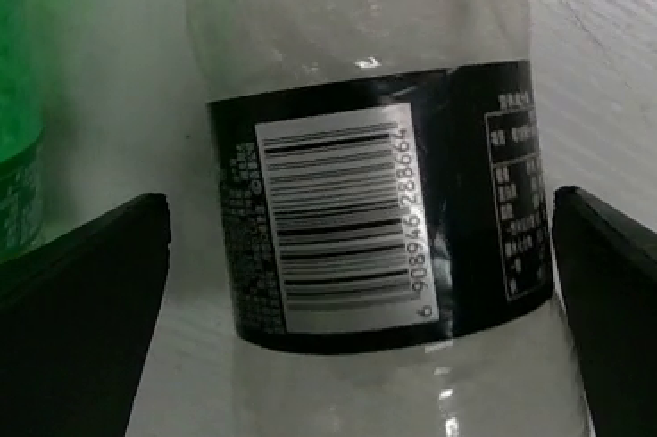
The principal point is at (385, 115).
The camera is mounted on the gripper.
Query: Relative to the gripper's fingertips, what are the x, y and z of the label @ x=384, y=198? Camera axes x forward, y right, z up; units m.
Result: (-0.040, 0.005, 0.006)
Query: how far away is the bottle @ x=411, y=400 from the gripper's fingertips in x, y and z? use m and camera axes x forward, y right, z up, measuring from the fingertips.
Result: (-0.038, 0.009, -0.026)
